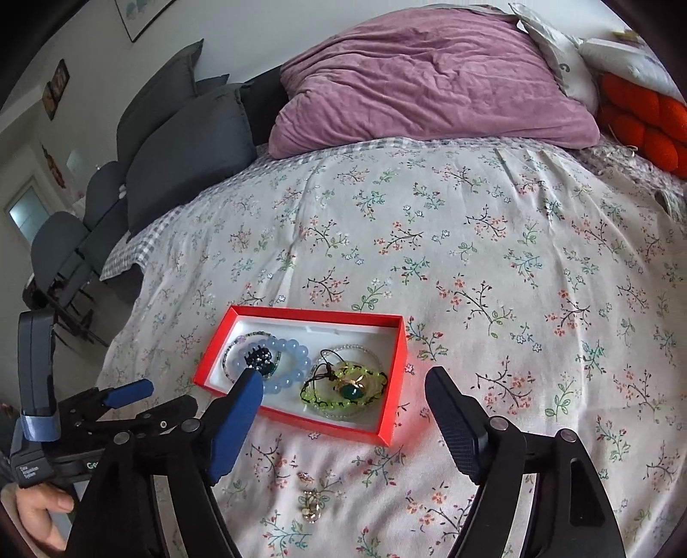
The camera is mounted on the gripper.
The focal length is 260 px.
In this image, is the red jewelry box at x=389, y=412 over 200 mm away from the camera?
Nope

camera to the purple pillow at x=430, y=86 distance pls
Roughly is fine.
It's 398 mm away.

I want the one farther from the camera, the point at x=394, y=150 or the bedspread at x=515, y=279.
The point at x=394, y=150, it's more distant.

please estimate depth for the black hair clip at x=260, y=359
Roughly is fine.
Around 220 mm.

